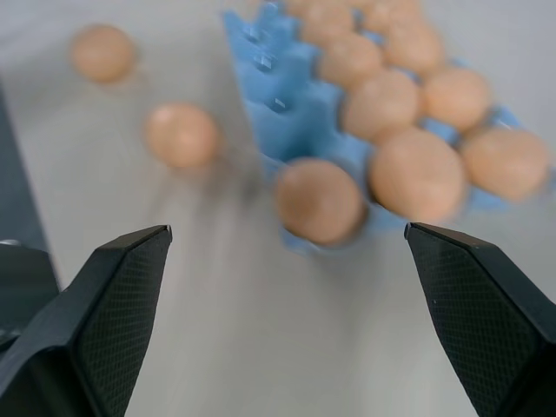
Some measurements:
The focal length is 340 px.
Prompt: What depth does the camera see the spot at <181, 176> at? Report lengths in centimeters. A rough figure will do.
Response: Looks like 22cm.

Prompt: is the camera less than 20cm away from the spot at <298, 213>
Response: yes

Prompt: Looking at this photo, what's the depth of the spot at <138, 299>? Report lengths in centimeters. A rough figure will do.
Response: Approximately 8cm.

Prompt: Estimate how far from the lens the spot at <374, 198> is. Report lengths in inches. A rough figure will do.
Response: 7in or so.

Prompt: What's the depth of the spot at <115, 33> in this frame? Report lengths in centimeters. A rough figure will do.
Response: About 28cm.

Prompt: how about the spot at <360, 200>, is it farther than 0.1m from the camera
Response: yes

